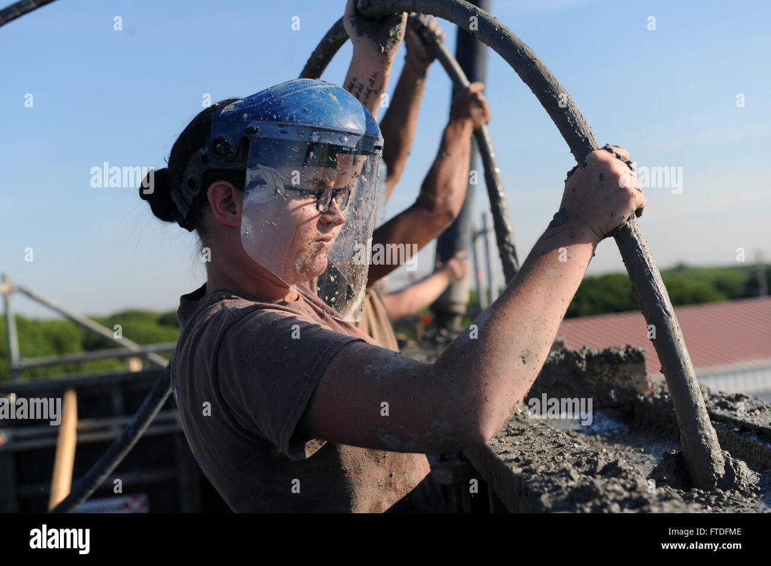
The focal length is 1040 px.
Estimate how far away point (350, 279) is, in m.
1.92
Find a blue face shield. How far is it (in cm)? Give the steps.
Pixel: (300, 185)
Endpoints: (266, 89), (349, 320)
Size in pixels = √((349 − 266)² + (320 − 89)²) = 245 px
True size ≈ 39.4 cm
Depth = focal length × true size / size in pixels = 1040 × 39.4 / 245 = 167.2 cm
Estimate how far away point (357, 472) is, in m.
1.63
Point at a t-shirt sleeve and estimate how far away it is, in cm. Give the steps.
Pixel: (276, 374)
Endpoints: (273, 443), (277, 311)
Size in pixels = √((277 − 273)² + (443 − 311)²) = 132 px
True size ≈ 18.6 cm
Depth = focal length × true size / size in pixels = 1040 × 18.6 / 132 = 146.5 cm
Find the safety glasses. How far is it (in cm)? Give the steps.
Pixel: (324, 197)
Endpoints: (284, 188), (347, 200)
Size in pixels = √((347 − 284)² + (200 − 188)²) = 64 px
True size ≈ 10.5 cm
Depth = focal length × true size / size in pixels = 1040 × 10.5 / 64 = 170.6 cm
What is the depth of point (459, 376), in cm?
138.1
